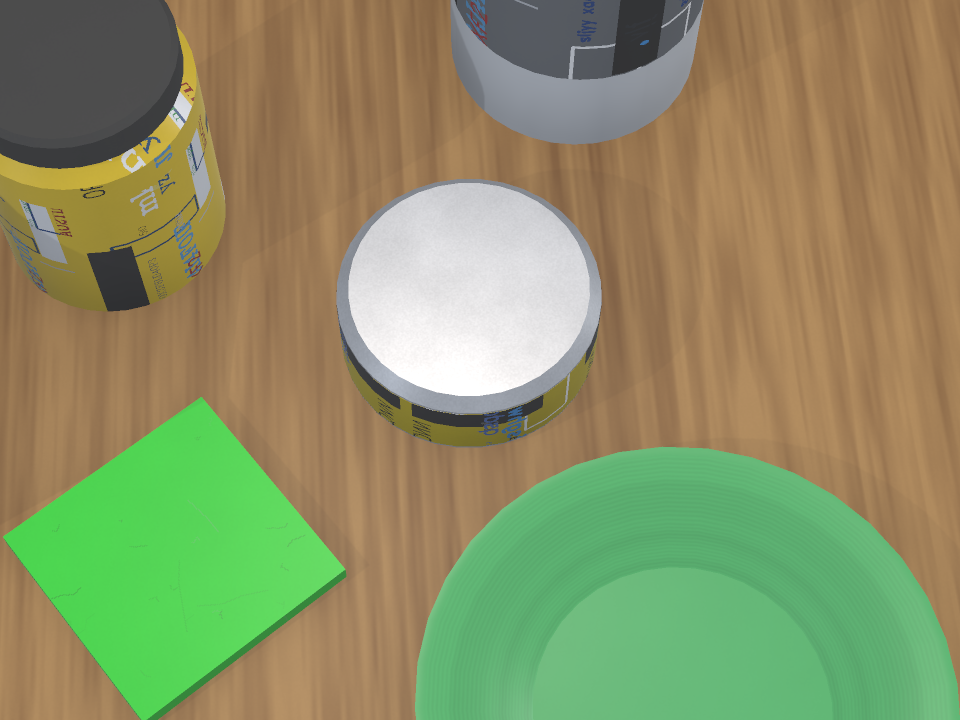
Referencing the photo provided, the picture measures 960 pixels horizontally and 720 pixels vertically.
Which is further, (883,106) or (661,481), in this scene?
(883,106)

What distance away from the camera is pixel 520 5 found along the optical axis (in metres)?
0.612

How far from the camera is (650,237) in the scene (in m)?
0.659

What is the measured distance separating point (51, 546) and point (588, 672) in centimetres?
17.2

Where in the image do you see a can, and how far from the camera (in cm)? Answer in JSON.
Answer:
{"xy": [469, 312], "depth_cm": 60.7}

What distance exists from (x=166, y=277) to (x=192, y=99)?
7.3 centimetres

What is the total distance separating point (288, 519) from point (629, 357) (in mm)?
126

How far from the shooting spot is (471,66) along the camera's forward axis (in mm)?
667

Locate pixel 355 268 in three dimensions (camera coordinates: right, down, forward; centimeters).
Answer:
(-4.0, -2.9, 61.3)

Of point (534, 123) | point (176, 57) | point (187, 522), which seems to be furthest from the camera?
point (534, 123)

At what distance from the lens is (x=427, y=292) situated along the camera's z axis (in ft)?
2.000

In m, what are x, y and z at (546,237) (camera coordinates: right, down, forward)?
(0.021, -0.039, 0.619)

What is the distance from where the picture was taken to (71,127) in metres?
0.555

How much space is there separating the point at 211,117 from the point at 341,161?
50mm

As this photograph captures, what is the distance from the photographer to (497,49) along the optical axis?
641 mm

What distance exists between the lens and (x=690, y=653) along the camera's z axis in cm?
59.0

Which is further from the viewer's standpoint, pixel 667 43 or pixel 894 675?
pixel 667 43

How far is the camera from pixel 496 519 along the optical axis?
59.5 cm
